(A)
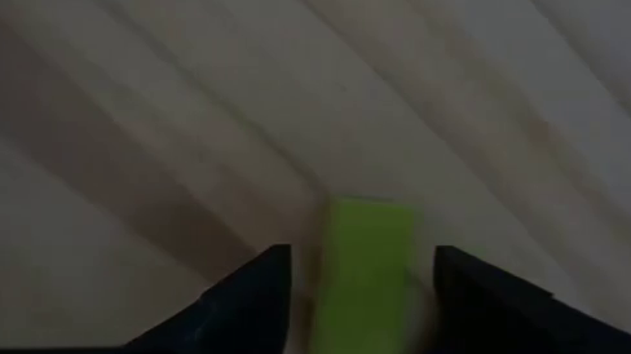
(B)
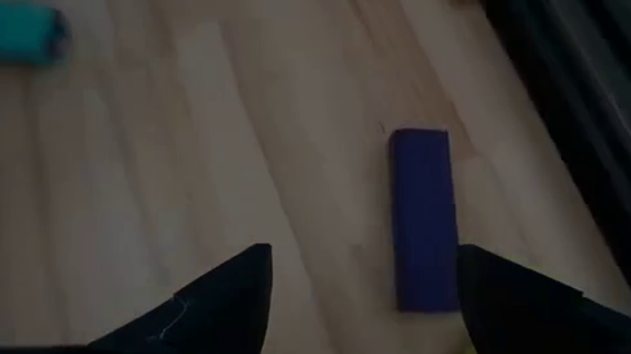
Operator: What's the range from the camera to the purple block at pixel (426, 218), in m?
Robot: 0.165 metres
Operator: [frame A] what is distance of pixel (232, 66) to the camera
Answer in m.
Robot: 0.126 metres
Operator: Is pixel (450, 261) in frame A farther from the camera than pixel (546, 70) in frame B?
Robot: No
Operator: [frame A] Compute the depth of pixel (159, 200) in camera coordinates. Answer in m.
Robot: 0.125 metres
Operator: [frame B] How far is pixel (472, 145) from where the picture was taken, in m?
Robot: 0.192 metres
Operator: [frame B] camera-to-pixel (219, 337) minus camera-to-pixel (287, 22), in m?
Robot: -0.141 metres
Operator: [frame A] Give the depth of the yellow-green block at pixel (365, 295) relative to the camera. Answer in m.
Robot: 0.114 metres
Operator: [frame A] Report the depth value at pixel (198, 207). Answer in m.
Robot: 0.125 metres
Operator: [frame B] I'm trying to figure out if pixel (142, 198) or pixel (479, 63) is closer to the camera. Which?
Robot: Pixel (142, 198)
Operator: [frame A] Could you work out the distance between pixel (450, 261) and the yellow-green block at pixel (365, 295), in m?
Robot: 0.031 metres
